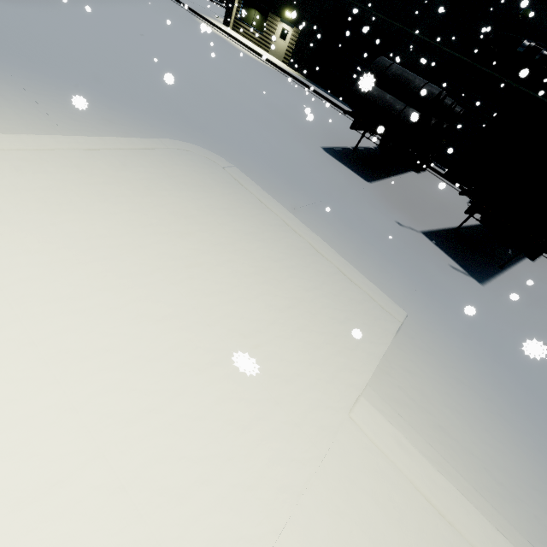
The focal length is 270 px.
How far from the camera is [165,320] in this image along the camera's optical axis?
2.71m

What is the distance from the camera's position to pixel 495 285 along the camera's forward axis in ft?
25.6

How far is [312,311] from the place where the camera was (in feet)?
11.9

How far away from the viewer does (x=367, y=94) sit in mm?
8891

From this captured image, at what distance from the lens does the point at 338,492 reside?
7.44ft

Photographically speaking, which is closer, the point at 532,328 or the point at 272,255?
the point at 272,255

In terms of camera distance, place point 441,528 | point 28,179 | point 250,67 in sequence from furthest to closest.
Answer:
point 250,67, point 28,179, point 441,528

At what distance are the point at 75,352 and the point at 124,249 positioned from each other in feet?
4.16

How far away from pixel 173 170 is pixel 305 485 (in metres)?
4.64

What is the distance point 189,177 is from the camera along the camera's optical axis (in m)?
4.67

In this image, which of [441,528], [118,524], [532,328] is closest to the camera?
[118,524]

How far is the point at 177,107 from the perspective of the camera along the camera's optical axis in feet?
24.2

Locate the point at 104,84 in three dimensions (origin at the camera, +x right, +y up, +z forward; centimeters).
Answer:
(-405, 454, 656)

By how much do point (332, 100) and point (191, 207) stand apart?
1873 centimetres

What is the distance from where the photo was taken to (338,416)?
2734 mm

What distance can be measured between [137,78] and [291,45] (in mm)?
19060

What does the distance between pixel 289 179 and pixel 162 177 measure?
3557 mm

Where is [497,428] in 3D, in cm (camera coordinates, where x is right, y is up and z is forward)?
(319, -221, 389)

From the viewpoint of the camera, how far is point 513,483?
337 centimetres

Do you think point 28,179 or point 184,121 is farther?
point 184,121

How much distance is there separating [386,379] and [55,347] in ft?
12.1

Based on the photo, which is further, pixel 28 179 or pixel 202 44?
pixel 202 44

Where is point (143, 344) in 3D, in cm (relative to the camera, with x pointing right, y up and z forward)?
(-117, -63, 246)
